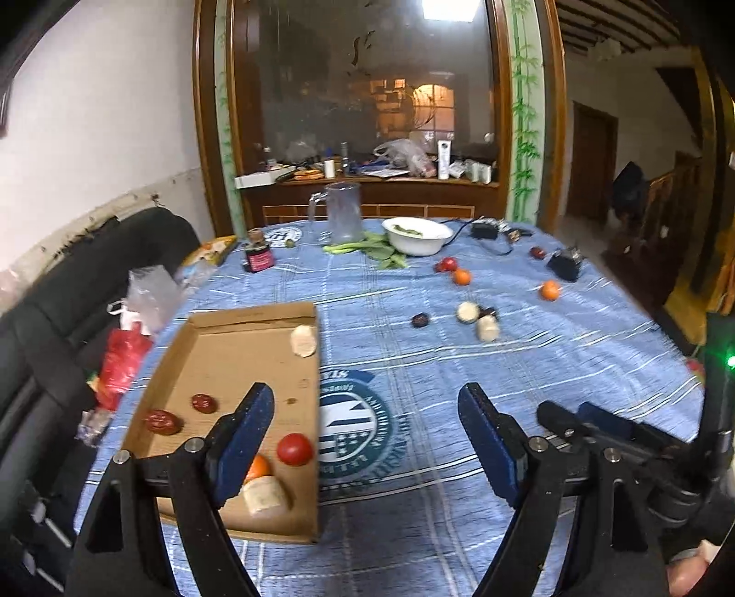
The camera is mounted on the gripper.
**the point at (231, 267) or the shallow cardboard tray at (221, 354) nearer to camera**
shallow cardboard tray at (221, 354)

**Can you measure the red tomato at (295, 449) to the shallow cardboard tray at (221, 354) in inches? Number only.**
7.9

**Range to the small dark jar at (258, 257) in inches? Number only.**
21.2

